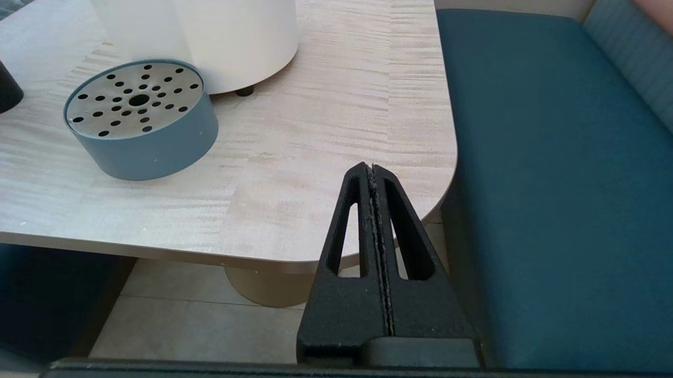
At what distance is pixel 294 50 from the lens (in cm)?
40.9

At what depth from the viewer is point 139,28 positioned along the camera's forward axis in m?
0.314

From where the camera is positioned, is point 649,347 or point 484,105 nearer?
point 649,347

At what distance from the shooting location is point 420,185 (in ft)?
0.998

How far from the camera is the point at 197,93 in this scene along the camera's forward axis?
30.9 cm

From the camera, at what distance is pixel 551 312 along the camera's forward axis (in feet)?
1.760

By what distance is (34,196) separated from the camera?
29.7cm

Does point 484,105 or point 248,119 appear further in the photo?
point 484,105

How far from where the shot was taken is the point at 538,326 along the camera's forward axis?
526mm

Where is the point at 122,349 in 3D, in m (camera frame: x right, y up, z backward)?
(-0.593, -0.442, -0.933)

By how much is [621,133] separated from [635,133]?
29 mm

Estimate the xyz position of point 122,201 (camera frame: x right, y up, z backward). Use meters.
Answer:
(-0.184, -0.010, -0.291)

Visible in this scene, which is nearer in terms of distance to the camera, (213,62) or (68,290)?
(213,62)

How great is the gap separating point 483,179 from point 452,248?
0.571ft

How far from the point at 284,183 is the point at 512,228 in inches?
19.98

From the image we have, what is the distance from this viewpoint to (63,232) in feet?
0.894

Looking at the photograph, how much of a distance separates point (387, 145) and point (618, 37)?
117.2 centimetres
